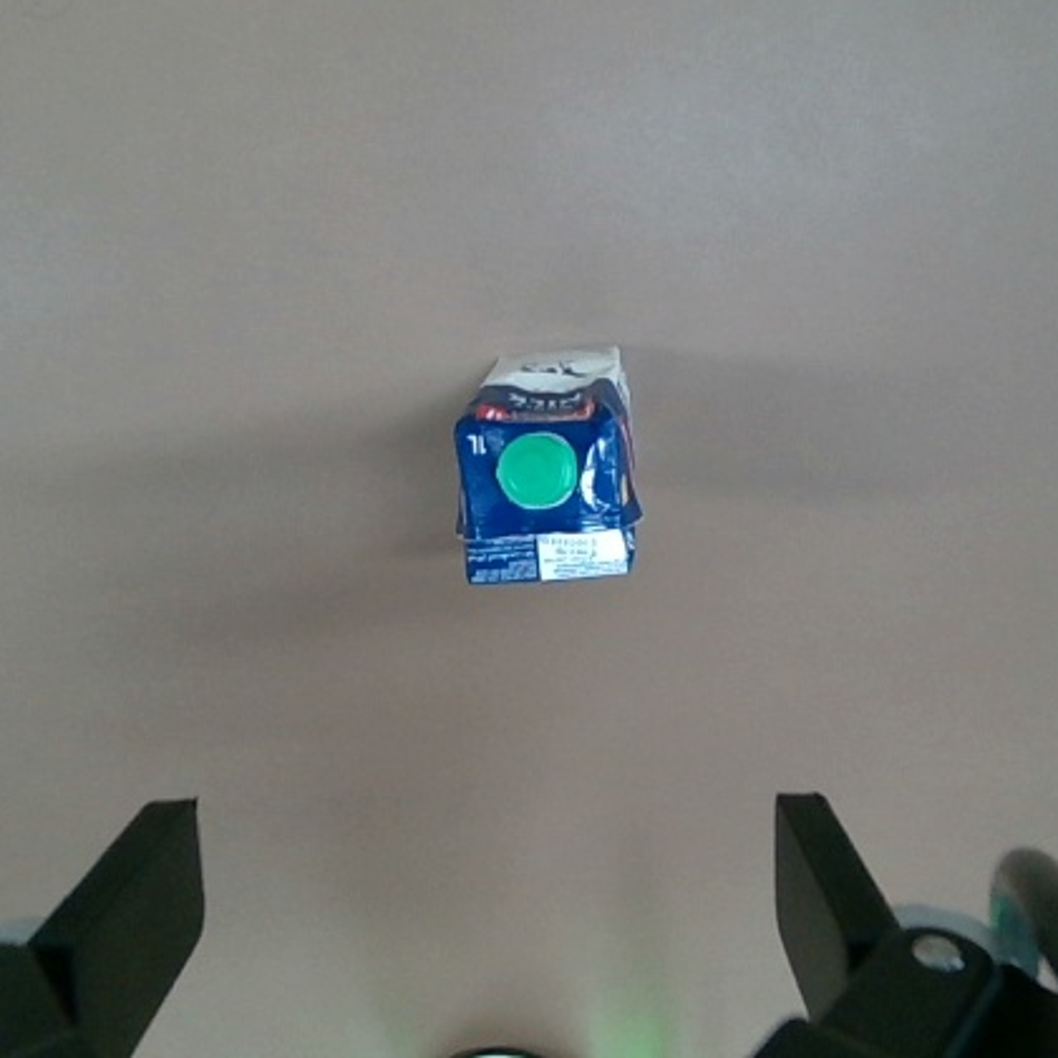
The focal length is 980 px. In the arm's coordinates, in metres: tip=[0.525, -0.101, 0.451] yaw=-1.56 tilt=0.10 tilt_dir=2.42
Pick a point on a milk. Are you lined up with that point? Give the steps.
Milk: at (547, 492)
Where the gripper would land: (559, 488)
Gap right in the picture ≈ -0.004 m
Gap up in the picture ≈ -0.002 m
Picture right, in the arm's axes = (cos(yaw), sin(yaw)) = (cos(-1.56), sin(-1.56)) = (0.011, -1.000)
Picture up, in the arm's axes = (-sin(yaw), cos(yaw)) = (1.000, 0.011)
Move = gap right · picture right + gap up · picture up = -0.004 · (0.011, -1.000) + (-0.002) · (1.000, 0.011) = (-0.002, 0.004) m
New position = tip + move = (0.525, -0.101) + (-0.002, 0.004) = (0.523, -0.097) m
Length of the move = √((-0.002)² + 0.004²) = 0.004 m
Lined up (within 0.02 m)? 0.004 < 0.02, so yes
